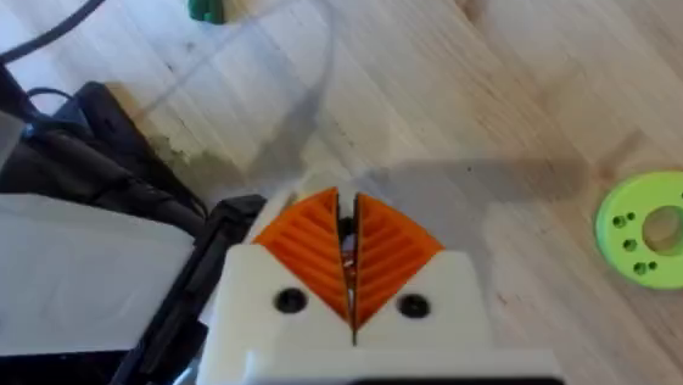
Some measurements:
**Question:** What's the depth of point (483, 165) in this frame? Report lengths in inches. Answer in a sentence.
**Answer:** As far as I can tell, point (483, 165) is 14.3 inches from the camera.

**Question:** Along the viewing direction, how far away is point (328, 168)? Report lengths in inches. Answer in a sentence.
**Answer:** Point (328, 168) appears at a camera distance of 15.1 inches.

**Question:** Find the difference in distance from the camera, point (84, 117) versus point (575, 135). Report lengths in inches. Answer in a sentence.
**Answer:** The depth gap between point (575, 135) and the farther point (84, 117) is 2.1 inches.

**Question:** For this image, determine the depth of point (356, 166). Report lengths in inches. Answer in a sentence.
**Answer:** Point (356, 166) lies at roughly 14.9 inches from the camera.

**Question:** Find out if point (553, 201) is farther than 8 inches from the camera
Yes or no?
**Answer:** Yes.

